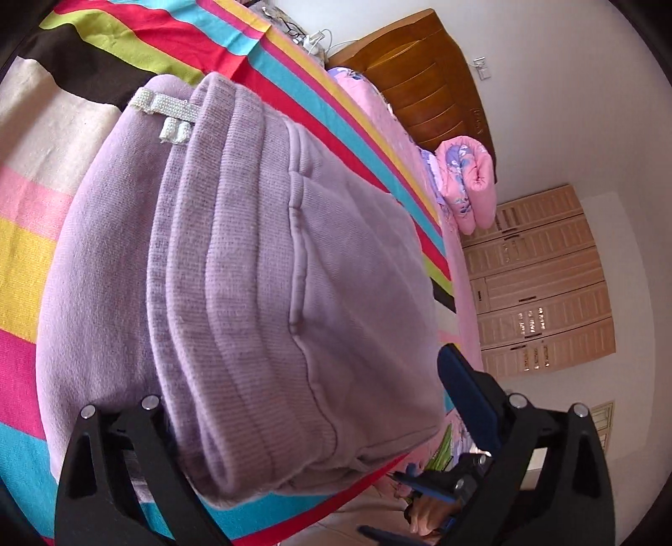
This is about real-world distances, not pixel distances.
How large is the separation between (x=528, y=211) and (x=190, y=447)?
3.31 metres

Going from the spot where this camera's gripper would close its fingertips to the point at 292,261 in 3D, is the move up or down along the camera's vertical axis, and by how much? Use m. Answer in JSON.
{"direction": "up", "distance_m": 0.041}

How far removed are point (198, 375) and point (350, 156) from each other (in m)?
0.33

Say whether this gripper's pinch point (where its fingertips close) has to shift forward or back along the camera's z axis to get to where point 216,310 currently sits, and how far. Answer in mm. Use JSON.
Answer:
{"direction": "back", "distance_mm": 51}

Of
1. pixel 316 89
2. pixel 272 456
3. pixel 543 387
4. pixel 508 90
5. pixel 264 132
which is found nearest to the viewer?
pixel 272 456

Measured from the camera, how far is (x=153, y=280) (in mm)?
74

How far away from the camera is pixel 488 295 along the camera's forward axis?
8.199 feet

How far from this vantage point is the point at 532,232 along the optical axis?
2259 mm

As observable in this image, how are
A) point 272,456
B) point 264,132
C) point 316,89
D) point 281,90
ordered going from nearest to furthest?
1. point 272,456
2. point 264,132
3. point 281,90
4. point 316,89

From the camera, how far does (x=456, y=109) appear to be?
133.6cm

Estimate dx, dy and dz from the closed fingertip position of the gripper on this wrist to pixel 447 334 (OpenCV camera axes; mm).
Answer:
(243, 89, 386)

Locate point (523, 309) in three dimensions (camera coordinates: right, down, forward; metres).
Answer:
(1.986, 0.342, 2.184)

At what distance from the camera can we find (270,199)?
105 mm

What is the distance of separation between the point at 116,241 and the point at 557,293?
3043mm

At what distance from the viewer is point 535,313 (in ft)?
6.82

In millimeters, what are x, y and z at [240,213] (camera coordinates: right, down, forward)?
(-36, -24, 92)

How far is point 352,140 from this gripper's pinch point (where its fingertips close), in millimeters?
322

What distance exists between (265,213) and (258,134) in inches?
1.63

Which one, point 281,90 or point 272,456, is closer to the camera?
point 272,456

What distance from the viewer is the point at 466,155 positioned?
141.3 cm

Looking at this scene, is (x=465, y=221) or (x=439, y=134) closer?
(x=439, y=134)

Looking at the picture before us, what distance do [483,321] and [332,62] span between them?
8.907 feet

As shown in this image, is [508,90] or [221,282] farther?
[508,90]

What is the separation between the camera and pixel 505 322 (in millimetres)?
2294

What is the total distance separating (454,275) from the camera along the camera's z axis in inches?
52.16

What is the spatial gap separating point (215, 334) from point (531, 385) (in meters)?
2.98

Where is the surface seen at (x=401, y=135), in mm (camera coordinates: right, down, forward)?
(372, -784, 1255)
